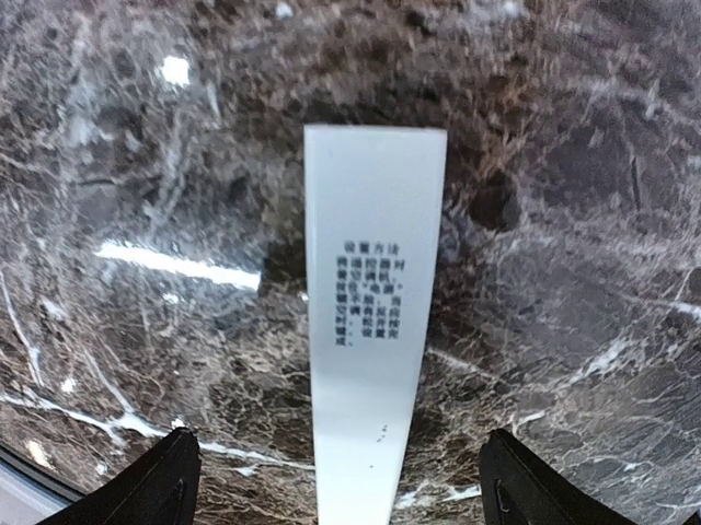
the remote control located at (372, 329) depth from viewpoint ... 3 inches
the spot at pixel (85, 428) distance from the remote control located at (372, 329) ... 7 inches
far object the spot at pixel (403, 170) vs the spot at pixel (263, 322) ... the spot at pixel (263, 322)
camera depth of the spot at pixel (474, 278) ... 4 inches
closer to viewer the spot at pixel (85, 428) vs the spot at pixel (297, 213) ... the spot at pixel (297, 213)
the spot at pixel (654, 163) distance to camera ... 3 inches
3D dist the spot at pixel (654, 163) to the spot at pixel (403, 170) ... 3 inches
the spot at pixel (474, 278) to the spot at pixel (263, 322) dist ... 3 inches
